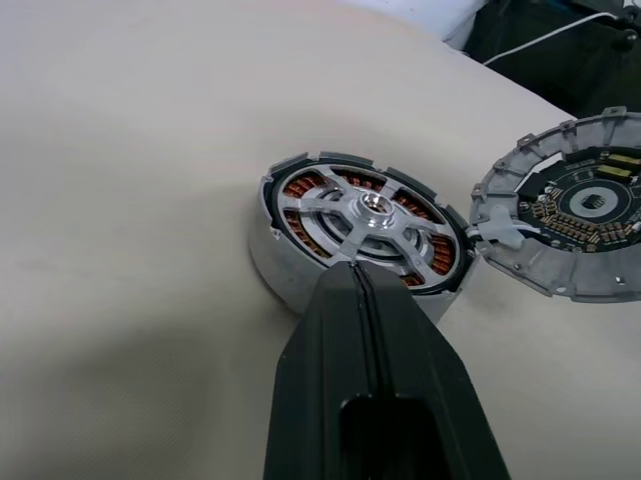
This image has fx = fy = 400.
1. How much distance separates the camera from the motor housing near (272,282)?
14.4 centimeters.
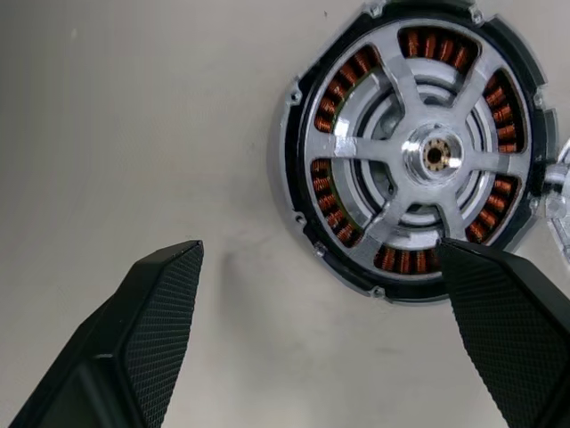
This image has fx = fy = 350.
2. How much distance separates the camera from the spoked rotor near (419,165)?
10.3 centimeters.
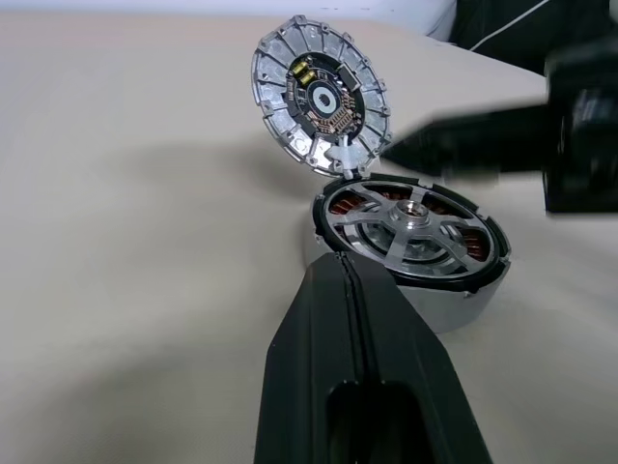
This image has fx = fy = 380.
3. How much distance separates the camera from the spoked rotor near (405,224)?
17.5 centimeters.
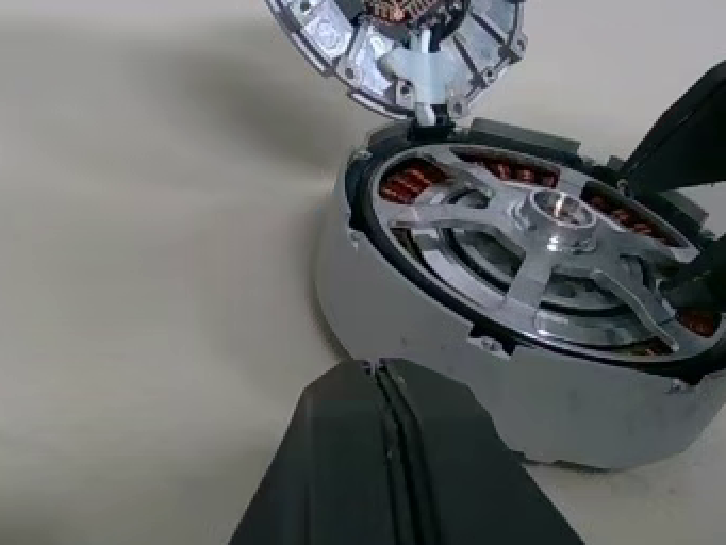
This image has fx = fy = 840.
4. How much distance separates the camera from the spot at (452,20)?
22.6 centimeters.
